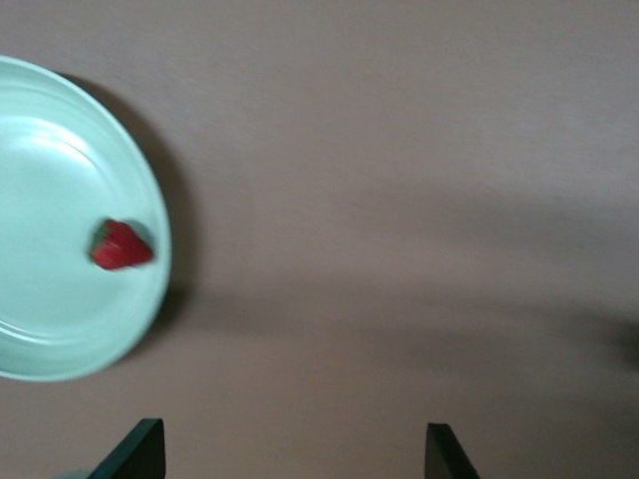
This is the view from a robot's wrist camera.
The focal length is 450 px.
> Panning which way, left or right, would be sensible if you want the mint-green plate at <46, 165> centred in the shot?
Left
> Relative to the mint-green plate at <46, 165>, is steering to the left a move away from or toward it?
Toward
